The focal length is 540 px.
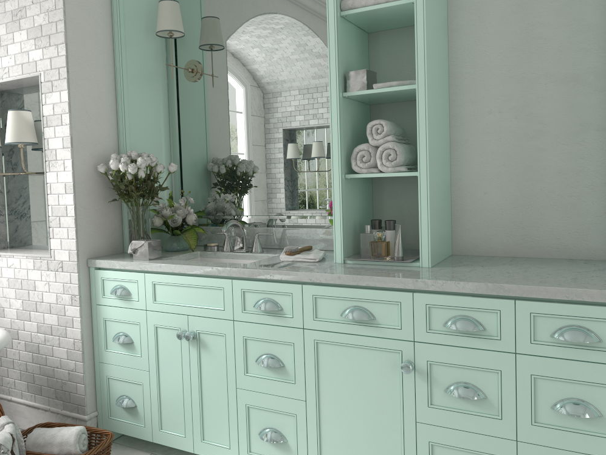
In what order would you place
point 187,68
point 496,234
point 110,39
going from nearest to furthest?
point 496,234
point 110,39
point 187,68

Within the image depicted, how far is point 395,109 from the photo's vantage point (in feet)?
9.84

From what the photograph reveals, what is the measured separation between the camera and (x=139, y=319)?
3.08 metres

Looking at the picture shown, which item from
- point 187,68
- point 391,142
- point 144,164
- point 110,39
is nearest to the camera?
point 391,142

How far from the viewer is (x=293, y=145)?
10.9 ft

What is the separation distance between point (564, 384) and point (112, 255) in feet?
8.50

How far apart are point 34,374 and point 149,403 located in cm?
91

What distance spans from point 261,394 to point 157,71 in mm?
2253

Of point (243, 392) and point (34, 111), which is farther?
point (34, 111)

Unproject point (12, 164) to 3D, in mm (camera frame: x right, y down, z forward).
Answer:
(-1992, -432, 3667)

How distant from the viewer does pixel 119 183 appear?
3.17 meters

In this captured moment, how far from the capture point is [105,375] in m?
3.25

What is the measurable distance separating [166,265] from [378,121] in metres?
1.36

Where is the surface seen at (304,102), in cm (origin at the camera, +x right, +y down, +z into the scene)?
(1, -76, 326)

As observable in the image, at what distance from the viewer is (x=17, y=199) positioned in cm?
367

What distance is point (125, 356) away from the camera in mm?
3158

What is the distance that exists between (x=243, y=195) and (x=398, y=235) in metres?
1.26

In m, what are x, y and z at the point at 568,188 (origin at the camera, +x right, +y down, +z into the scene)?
(1.30, -0.19, 2.64)

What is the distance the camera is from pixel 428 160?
2.50 meters

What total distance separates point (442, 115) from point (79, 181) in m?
2.10

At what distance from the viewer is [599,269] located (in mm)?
2362

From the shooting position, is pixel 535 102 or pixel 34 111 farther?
pixel 34 111

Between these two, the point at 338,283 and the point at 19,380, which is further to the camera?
the point at 19,380
